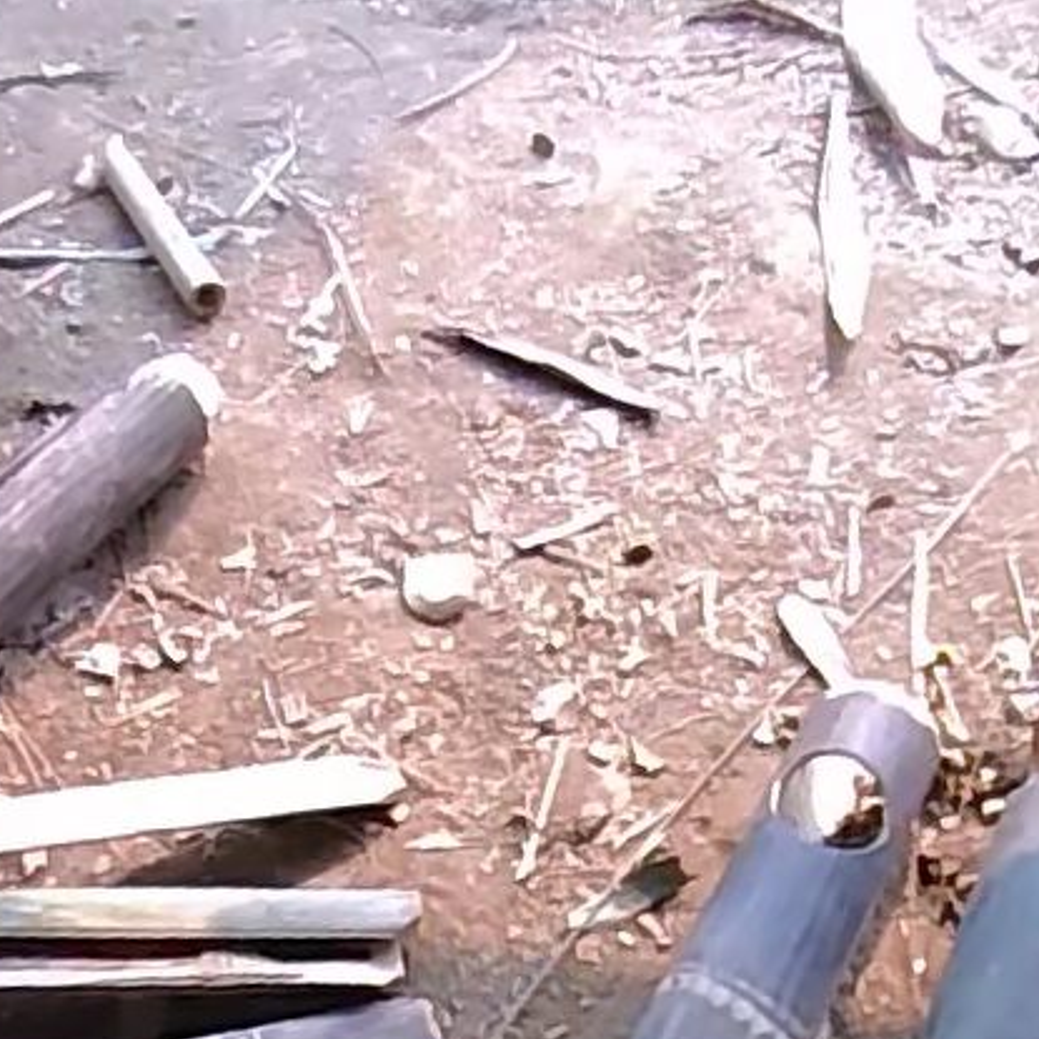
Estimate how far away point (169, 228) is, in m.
1.008
